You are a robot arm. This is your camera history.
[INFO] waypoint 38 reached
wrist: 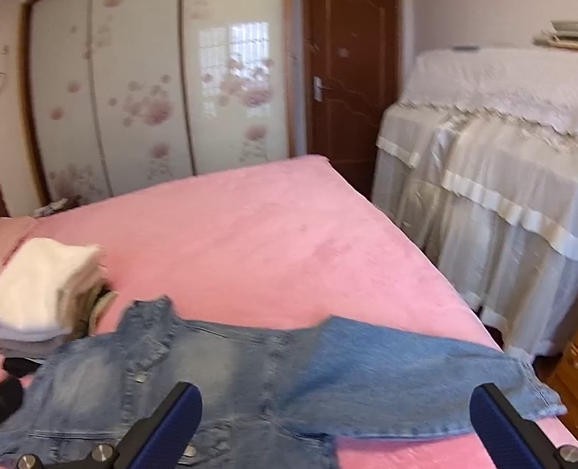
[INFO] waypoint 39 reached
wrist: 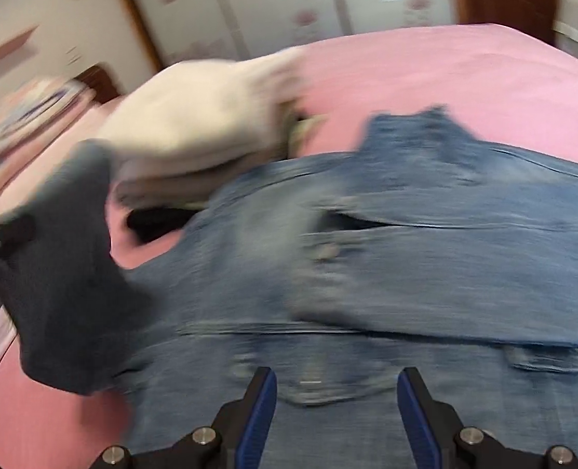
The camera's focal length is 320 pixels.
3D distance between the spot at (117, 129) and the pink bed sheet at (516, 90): 0.643 meters
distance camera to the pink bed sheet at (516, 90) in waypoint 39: 0.431 meters
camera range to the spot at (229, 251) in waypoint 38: 0.794 meters
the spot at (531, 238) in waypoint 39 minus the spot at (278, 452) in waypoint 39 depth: 0.046 meters
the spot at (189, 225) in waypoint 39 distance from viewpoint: 0.374 meters
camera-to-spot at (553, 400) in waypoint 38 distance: 0.291 meters
